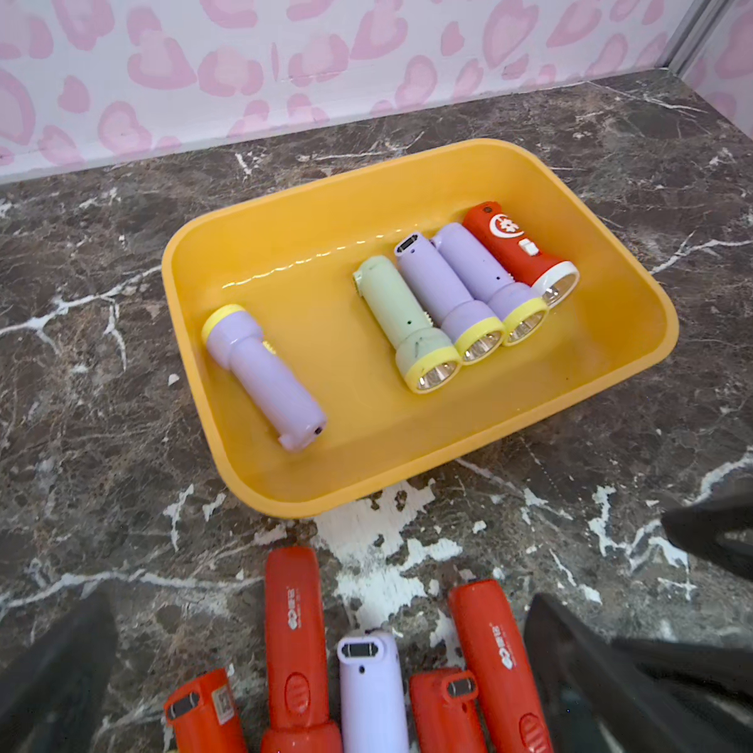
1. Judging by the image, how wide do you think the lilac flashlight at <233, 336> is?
35 mm
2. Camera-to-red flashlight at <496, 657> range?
239 mm
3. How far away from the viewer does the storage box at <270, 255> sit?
398 mm
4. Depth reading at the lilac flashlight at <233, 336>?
333 mm
